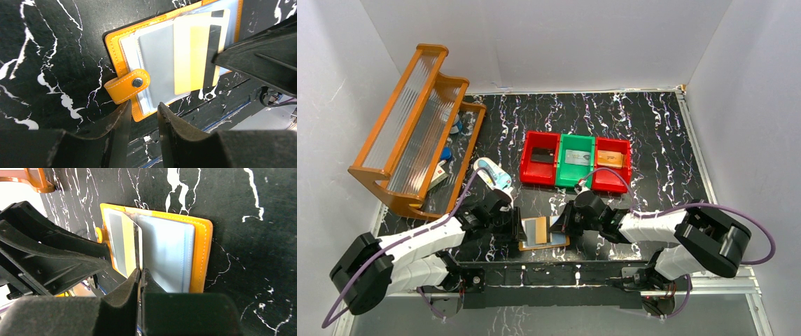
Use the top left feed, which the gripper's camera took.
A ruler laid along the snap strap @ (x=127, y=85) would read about 1.5 in.
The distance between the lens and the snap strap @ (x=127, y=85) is 5.1 in.
